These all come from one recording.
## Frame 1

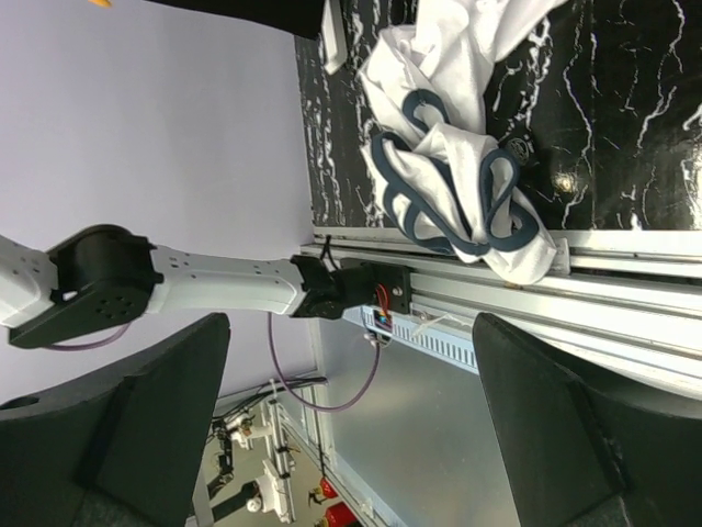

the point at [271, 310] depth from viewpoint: 56.9 cm
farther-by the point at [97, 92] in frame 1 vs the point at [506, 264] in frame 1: 32.7 cm
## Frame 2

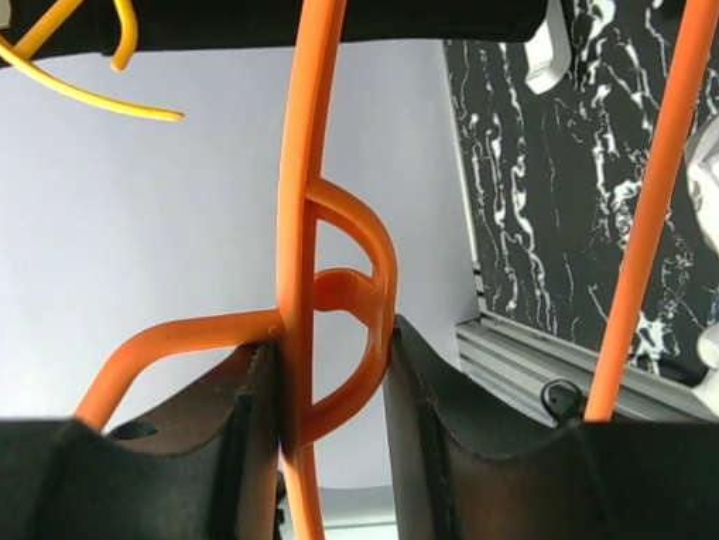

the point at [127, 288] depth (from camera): 63.6 cm
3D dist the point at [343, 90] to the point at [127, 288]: 35.3 cm
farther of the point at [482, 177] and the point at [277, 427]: The point at [482, 177]
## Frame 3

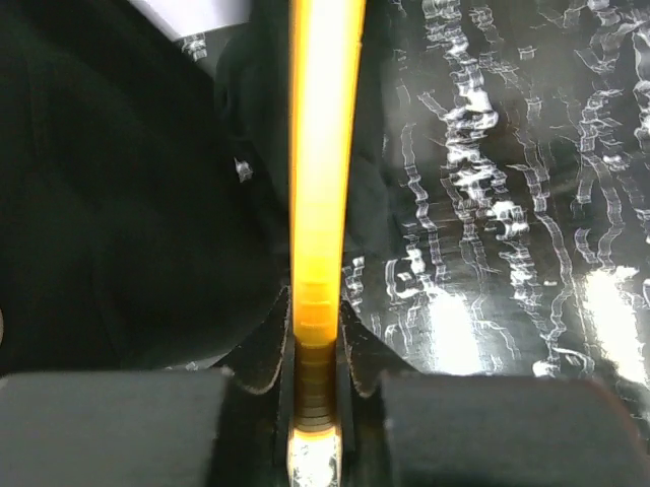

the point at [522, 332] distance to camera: 45.7 cm
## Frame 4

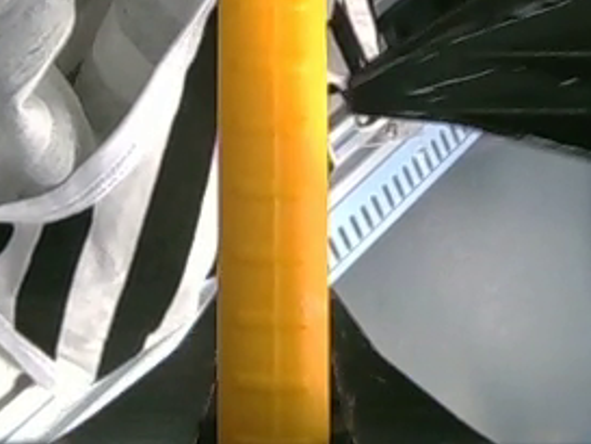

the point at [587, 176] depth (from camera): 70.6 cm
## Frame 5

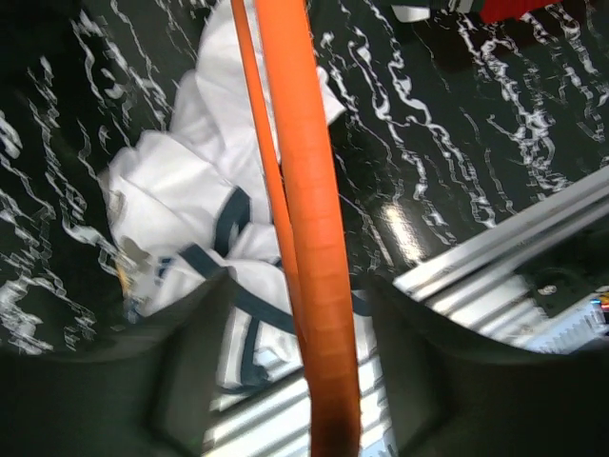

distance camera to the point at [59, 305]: 34.0 cm
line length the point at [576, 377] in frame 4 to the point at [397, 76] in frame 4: 57.0 cm
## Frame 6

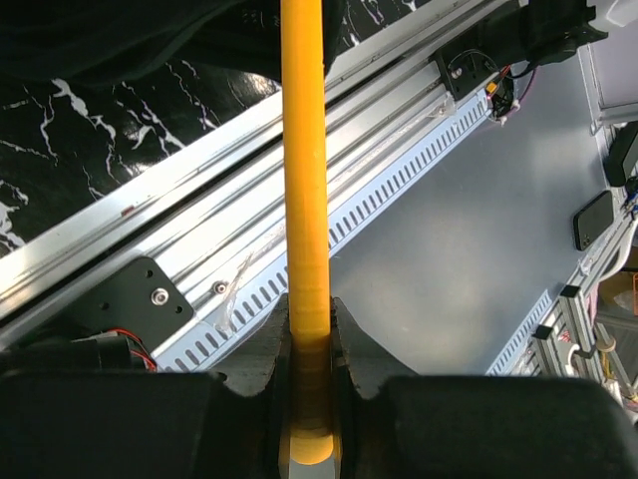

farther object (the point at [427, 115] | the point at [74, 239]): The point at [427, 115]
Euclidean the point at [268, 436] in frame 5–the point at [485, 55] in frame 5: 52.1 cm
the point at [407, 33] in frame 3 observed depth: 50.6 cm
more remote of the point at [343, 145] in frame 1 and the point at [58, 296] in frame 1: The point at [343, 145] in frame 1
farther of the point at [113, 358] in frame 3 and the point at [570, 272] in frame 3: The point at [570, 272] in frame 3
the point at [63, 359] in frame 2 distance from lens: 62.8 cm
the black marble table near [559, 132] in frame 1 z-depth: 36.7 cm
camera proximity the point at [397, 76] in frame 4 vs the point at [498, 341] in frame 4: The point at [397, 76] in frame 4
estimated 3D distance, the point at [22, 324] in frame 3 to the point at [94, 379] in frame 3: 12.2 cm
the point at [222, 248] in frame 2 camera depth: 66.2 cm
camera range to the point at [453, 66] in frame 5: 46.7 cm
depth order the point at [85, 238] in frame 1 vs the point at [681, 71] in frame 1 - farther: The point at [85, 238] in frame 1
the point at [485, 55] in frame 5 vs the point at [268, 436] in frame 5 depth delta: 12.4 cm
